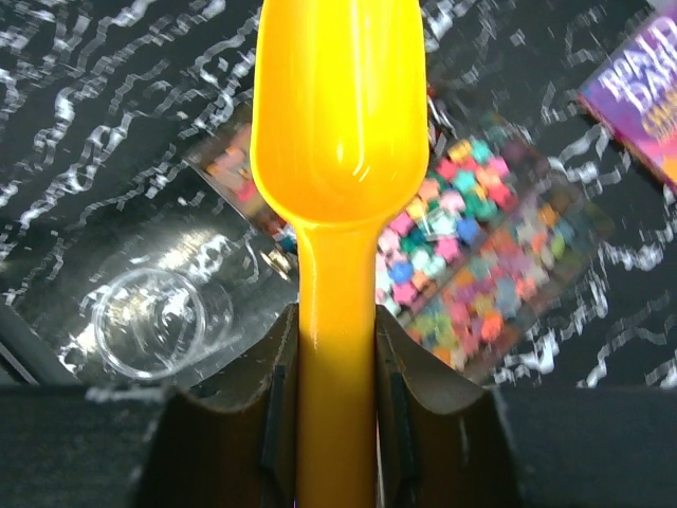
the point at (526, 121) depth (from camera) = 0.43m
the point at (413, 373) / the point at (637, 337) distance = 0.44m
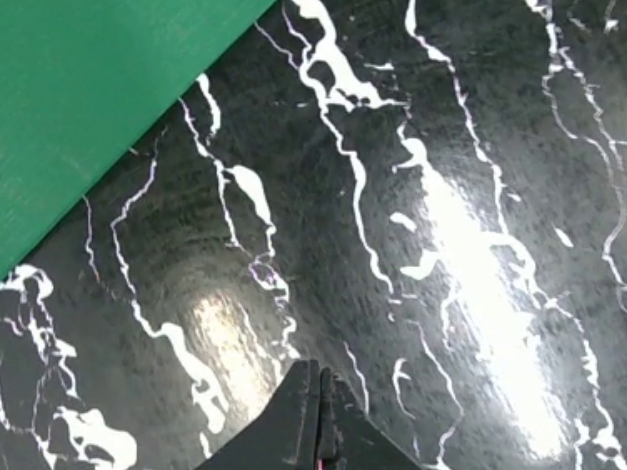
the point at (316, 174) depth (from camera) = 0.27m
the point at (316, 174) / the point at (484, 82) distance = 0.08m
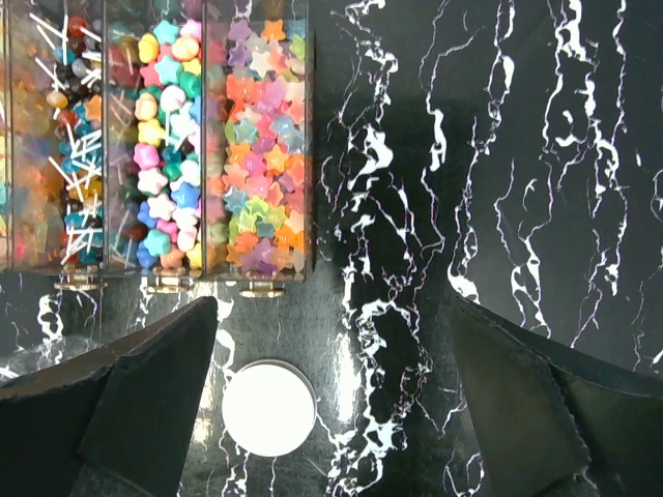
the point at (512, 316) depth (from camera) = 0.35m
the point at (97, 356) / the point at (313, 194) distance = 0.27m
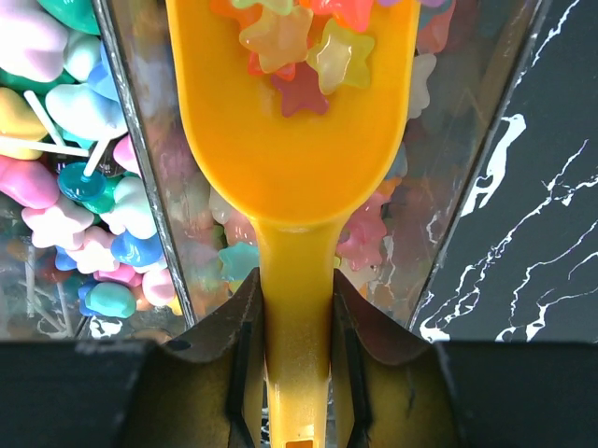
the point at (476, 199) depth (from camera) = 0.17m
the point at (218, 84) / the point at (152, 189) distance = 0.03m
